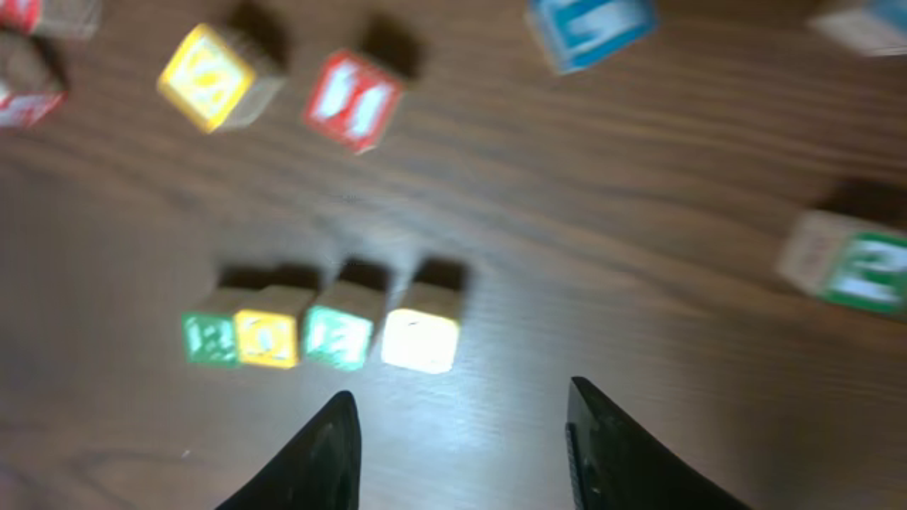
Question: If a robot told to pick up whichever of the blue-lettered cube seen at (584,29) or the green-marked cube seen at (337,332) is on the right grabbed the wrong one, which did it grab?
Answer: The green-marked cube

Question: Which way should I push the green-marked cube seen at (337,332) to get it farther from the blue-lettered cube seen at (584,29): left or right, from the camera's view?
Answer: Left

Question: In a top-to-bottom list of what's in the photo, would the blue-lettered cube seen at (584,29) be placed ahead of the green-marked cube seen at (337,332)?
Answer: Yes

